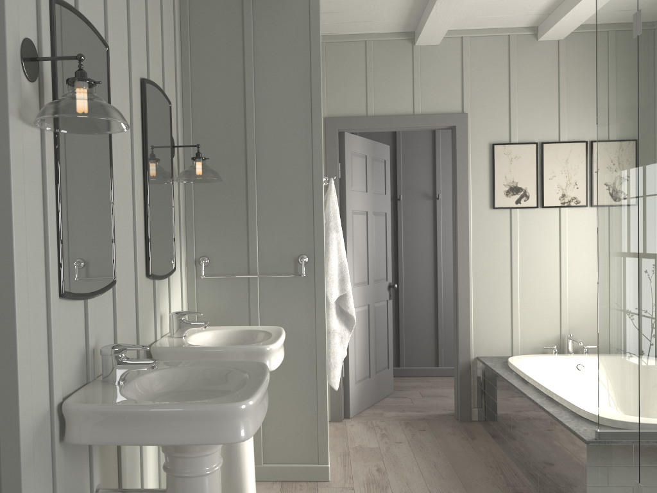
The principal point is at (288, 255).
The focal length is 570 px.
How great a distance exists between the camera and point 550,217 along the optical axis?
4.01m

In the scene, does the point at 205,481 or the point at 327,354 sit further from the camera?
the point at 327,354

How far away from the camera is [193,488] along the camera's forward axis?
1.71 metres

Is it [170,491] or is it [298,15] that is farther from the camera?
[298,15]

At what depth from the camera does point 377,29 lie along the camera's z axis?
395 cm

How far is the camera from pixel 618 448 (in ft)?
7.30

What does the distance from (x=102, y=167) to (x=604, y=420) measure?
2.20m

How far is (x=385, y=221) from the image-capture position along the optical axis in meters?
4.73

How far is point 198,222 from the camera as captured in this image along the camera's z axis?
3.12 meters

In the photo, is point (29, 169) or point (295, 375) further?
point (295, 375)

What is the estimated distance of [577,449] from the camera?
8.10 ft

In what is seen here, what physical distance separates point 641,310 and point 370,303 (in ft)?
8.21

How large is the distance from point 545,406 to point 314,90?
6.65 feet

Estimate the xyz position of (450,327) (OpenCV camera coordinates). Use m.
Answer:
(1.53, 0.68, 5.37)

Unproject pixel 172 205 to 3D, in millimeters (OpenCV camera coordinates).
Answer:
(-568, -246, 2780)

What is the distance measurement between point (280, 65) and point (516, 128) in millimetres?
1899

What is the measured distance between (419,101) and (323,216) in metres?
1.50

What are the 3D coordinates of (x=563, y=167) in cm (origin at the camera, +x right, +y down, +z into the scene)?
(193, -61, 398)

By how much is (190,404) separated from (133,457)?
0.85 m

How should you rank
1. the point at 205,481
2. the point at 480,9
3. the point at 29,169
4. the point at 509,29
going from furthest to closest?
the point at 509,29 → the point at 480,9 → the point at 205,481 → the point at 29,169

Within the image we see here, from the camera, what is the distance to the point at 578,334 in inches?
158

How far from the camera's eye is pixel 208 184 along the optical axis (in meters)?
3.11

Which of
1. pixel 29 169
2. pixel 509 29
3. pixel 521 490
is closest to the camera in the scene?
pixel 29 169
